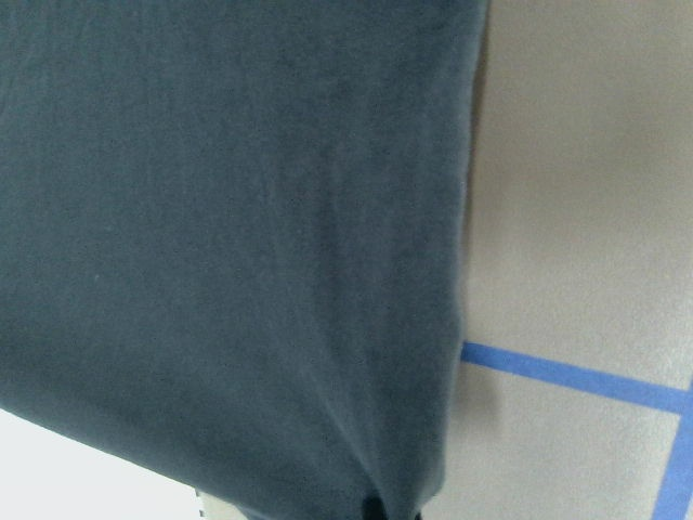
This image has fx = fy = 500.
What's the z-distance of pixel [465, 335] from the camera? 8.1 inches
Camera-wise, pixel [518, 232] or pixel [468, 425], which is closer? pixel [518, 232]
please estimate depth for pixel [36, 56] 10.5 inches
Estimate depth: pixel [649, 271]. 6.5 inches
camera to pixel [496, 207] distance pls 7.2 inches
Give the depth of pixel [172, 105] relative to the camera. 9.2 inches
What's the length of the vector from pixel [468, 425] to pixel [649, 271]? 3.9 inches
